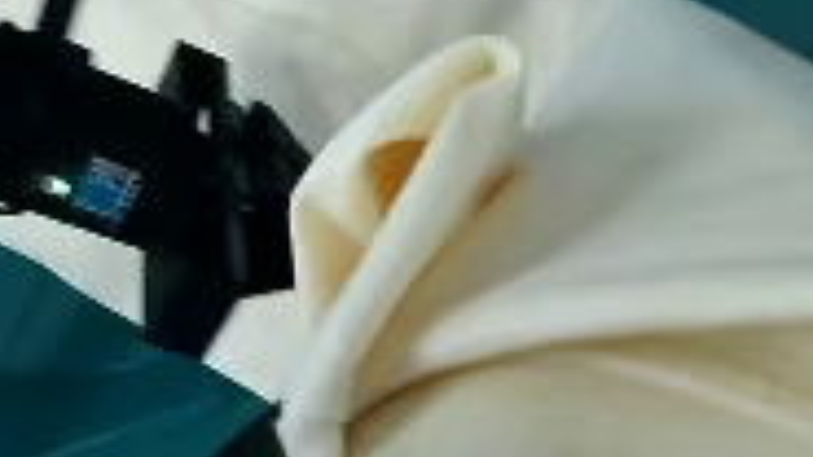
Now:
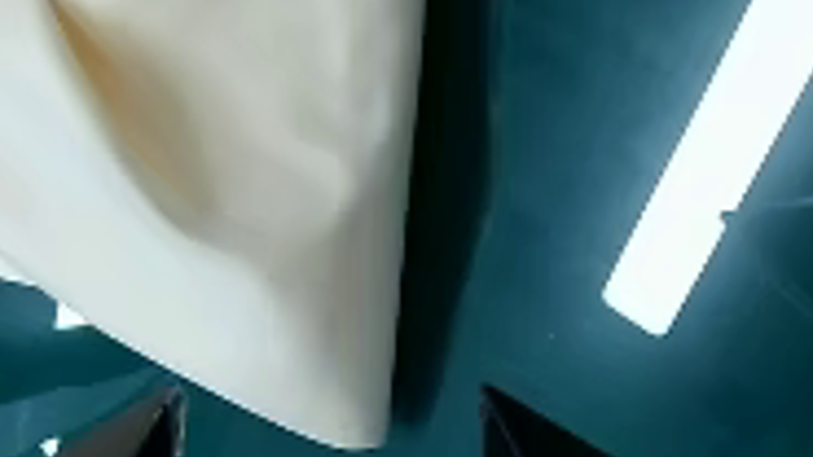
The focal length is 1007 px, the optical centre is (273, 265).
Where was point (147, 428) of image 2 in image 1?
on the gripper
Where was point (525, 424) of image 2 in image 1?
on the gripper
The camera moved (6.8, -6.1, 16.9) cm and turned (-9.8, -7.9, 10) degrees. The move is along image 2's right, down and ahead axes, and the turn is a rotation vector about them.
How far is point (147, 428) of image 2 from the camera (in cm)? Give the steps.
Same point in image 1: it moves with the camera, so can't triangulate
Depth by eye ≈ 14.5 cm
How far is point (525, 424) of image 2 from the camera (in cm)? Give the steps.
Same point in image 1: it moves with the camera, so can't triangulate
Depth by eye ≈ 15.4 cm
